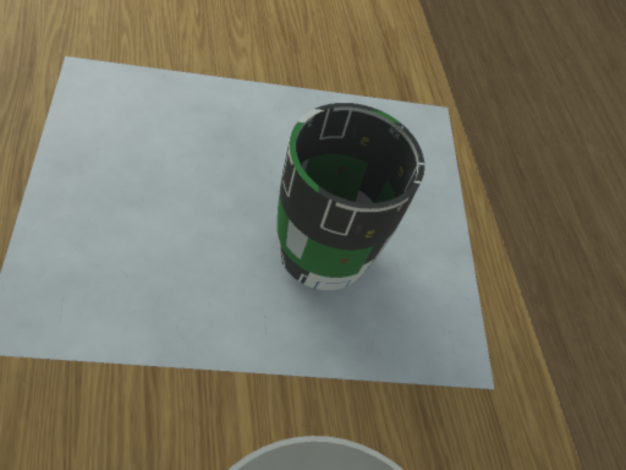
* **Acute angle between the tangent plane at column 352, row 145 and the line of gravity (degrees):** 2°
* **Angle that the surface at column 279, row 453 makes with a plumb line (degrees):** 7°
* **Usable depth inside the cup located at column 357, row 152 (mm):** 122 millimeters
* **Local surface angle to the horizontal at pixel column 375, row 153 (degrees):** 88°
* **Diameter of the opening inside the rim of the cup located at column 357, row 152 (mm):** 87 millimeters
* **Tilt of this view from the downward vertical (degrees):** 36°
